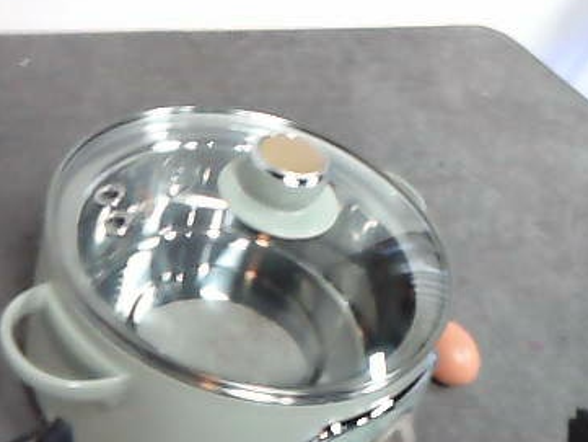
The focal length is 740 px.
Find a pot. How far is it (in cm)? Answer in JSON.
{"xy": [181, 437], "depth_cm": 36.8}
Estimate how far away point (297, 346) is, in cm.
55.0
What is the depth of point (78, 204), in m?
0.405
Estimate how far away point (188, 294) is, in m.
0.548
